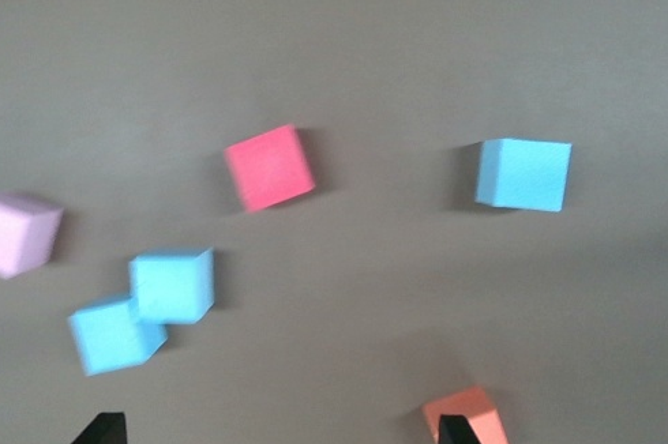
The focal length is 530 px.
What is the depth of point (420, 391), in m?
0.565
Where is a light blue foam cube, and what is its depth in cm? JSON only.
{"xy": [524, 172], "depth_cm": 46.2}
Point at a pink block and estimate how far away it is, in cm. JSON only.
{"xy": [270, 170], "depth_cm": 46.8}
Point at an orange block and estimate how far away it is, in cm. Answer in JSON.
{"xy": [472, 403], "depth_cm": 53.2}
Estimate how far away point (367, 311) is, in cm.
55.1
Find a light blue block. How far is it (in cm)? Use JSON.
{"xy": [112, 341], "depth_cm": 49.9}
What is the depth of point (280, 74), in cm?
51.4
